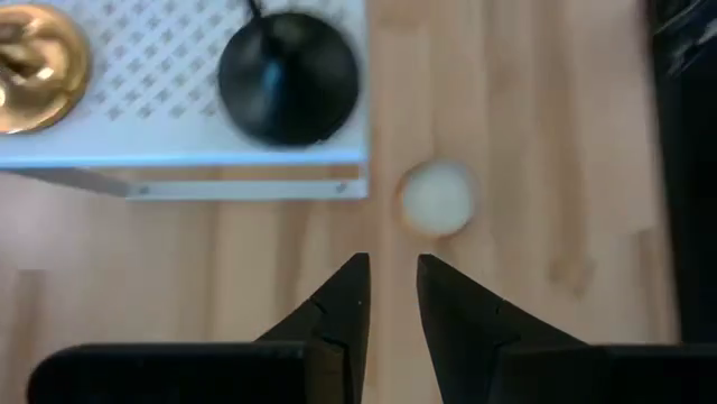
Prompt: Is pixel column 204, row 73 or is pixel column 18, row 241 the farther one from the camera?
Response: pixel column 18, row 241

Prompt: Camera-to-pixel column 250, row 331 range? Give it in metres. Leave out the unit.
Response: 0.298

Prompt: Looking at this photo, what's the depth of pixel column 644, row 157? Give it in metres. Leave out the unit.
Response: 0.302

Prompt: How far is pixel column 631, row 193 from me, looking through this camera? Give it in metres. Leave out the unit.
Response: 0.300

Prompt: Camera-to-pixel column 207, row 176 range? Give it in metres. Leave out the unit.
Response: 0.313

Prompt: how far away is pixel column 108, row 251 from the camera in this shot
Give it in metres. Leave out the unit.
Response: 0.311

